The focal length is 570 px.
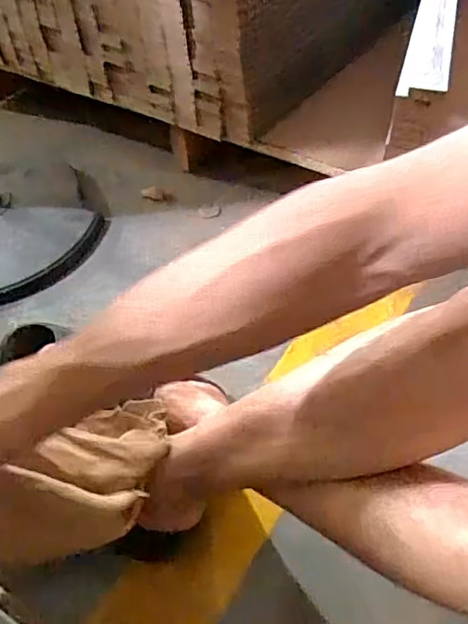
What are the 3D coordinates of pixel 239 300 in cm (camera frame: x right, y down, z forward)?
(0.3, -0.6, 29.0)

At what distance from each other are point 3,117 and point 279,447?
899mm

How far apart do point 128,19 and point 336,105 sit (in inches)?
22.03

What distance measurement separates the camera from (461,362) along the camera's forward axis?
36.2 cm

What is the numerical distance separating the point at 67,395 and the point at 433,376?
0.756 ft

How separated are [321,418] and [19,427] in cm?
21.1

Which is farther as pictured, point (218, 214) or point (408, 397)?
point (218, 214)

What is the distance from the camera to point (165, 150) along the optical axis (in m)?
1.024

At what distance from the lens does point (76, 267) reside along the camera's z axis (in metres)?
0.844

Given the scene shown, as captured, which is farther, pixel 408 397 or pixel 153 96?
pixel 153 96

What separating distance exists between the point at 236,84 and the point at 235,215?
210mm

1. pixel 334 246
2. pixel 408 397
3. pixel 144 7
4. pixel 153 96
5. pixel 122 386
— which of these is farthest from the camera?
pixel 153 96

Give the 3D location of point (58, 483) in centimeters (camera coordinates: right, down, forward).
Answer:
(-12.8, 12.5, 43.1)

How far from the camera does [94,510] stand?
446 millimetres

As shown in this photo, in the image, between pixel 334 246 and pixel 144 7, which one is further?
pixel 144 7

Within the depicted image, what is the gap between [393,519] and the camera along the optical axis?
399 mm

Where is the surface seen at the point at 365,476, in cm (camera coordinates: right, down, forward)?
(9.9, 12.2, 43.3)

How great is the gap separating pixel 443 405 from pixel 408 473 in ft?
0.238

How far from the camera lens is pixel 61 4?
0.844m

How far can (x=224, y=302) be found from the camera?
0.954 feet

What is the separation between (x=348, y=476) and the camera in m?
0.435

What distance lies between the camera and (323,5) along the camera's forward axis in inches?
37.69

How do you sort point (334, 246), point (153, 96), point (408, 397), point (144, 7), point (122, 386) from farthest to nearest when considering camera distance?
point (153, 96) > point (144, 7) > point (408, 397) > point (122, 386) > point (334, 246)
